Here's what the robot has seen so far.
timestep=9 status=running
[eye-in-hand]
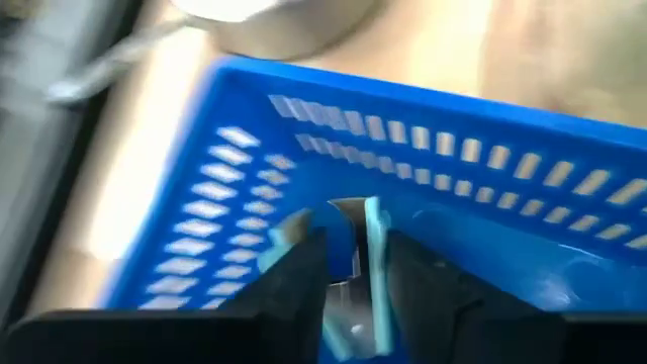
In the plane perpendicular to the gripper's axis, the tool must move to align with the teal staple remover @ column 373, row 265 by 0.5 centimeters right and 0.6 centimeters down.
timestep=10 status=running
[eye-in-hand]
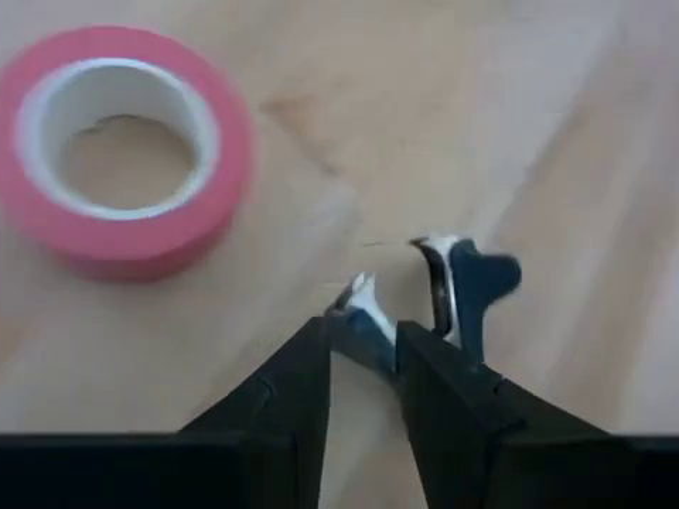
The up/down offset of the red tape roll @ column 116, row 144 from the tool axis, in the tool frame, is 4.1 centimeters up.
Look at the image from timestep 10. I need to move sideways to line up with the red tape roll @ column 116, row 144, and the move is 7.0 centimeters left.
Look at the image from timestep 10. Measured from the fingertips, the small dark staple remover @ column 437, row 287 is 3.8 centimeters away.
